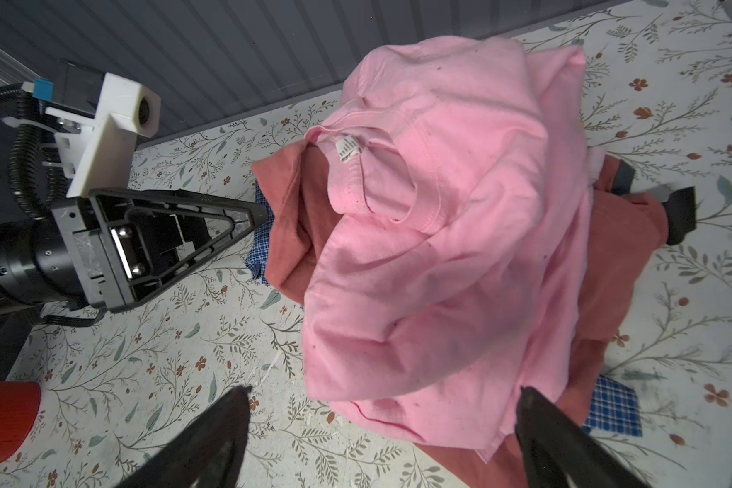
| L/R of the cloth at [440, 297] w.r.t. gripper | Right |
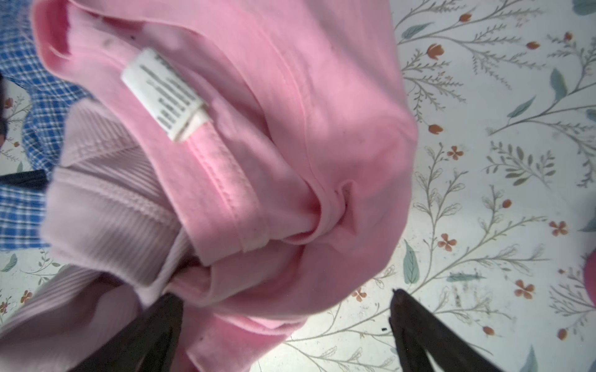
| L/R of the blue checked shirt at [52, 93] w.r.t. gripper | Left |
